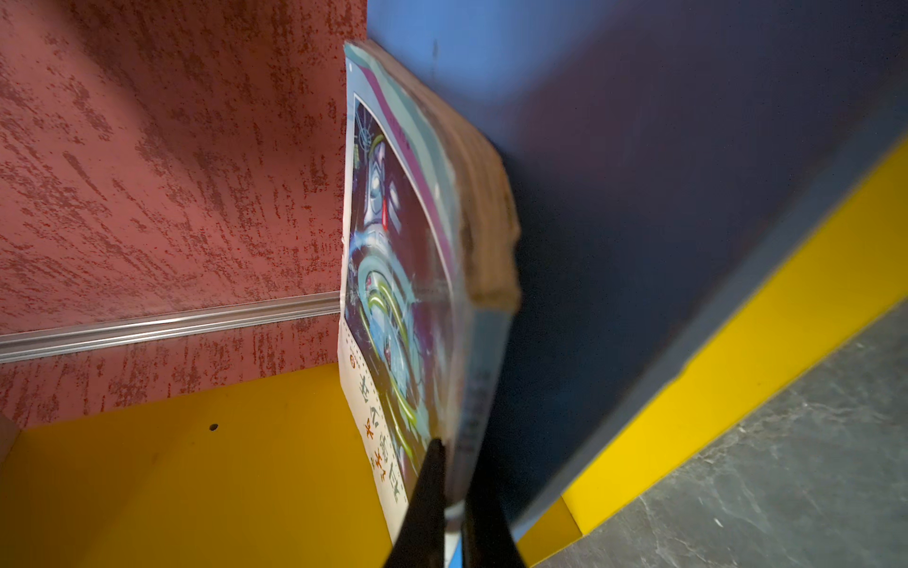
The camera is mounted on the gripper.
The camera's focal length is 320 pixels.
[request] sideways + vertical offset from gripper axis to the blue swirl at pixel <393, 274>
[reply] You'd move 2.3 centimetres left and 2.4 centimetres up.
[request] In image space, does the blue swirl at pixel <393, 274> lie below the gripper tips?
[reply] No.
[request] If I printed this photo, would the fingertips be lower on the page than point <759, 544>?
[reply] No.
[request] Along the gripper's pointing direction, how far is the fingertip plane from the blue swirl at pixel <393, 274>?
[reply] About 6.7 centimetres.
